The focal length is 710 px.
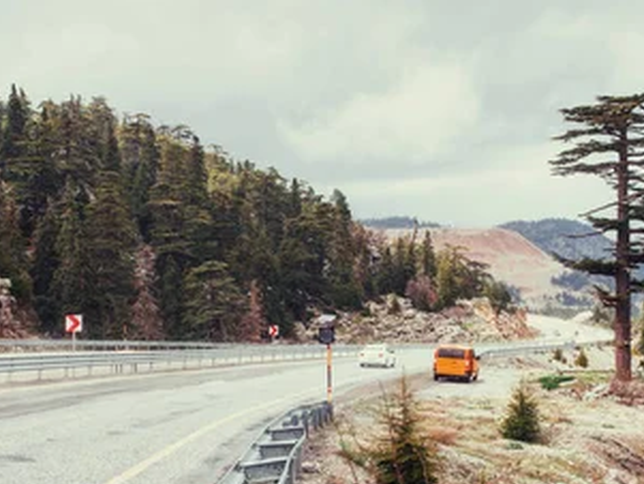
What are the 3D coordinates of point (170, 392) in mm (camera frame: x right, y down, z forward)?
(-4285, 4280, 19658)

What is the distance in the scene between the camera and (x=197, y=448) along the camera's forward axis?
10831 millimetres

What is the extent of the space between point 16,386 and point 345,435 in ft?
37.6

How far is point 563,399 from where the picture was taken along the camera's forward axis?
92.1 ft

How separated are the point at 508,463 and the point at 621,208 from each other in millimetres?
16504

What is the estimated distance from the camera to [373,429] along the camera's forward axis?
1466cm

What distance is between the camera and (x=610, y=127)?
27894 millimetres

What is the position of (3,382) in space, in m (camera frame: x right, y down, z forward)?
(-10.00, 4.43, 21.93)

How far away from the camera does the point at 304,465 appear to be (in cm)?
1008

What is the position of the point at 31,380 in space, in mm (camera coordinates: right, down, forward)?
(-9549, 4563, 22952)

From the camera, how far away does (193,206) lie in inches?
3112

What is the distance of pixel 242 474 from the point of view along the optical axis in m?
6.68

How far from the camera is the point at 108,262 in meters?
64.0

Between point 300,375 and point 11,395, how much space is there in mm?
14817

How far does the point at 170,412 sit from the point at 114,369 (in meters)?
17.5

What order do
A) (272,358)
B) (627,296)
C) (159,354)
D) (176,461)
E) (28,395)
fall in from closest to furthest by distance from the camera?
(176,461) < (28,395) < (627,296) < (159,354) < (272,358)

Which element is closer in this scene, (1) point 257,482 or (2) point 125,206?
(1) point 257,482

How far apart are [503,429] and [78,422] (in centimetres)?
1076

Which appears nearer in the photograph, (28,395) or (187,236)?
(28,395)

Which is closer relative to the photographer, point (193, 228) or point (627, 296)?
point (627, 296)

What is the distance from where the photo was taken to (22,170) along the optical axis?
7911cm

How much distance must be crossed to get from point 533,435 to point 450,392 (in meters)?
10.4

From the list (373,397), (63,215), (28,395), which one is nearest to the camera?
(28,395)
